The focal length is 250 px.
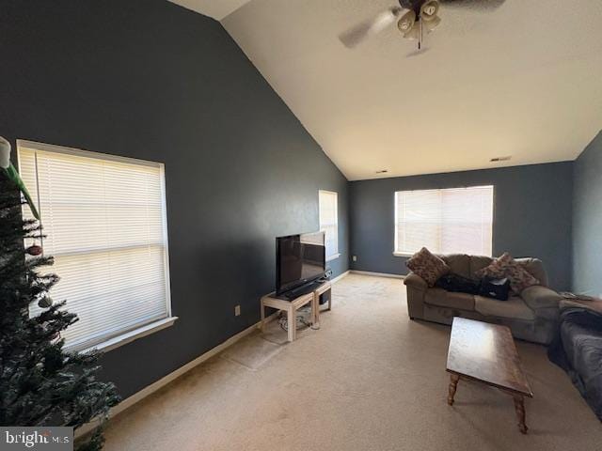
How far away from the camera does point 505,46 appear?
2.47 m

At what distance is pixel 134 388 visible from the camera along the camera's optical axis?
2010mm

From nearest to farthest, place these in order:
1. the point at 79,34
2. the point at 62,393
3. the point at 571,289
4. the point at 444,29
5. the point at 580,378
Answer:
the point at 62,393
the point at 79,34
the point at 580,378
the point at 444,29
the point at 571,289

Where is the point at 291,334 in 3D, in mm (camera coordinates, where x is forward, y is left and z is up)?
(2926, 115, -1262)

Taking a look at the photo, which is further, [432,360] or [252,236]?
[252,236]

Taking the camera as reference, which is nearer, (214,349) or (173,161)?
(173,161)

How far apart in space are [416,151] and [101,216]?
14.8ft

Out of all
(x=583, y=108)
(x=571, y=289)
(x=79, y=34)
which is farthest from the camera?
(x=571, y=289)

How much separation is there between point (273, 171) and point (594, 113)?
161 inches

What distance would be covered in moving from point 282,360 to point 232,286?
974 mm

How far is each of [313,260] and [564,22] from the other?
345 centimetres

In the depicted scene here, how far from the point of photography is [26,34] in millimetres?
1497

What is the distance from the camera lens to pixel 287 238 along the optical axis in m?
3.11

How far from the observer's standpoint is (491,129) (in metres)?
3.59

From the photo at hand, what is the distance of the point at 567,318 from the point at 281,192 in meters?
3.46

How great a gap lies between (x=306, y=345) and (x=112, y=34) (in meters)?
3.29

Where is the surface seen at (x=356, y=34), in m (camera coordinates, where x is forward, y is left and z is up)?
(2.04, -0.45, 1.55)

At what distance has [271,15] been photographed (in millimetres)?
2564

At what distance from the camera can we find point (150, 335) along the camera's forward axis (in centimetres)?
212

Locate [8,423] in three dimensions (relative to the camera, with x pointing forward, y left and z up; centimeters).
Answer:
(88, 102, -69)

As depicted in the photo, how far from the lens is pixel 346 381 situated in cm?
223

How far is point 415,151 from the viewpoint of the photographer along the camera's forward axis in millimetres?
4422
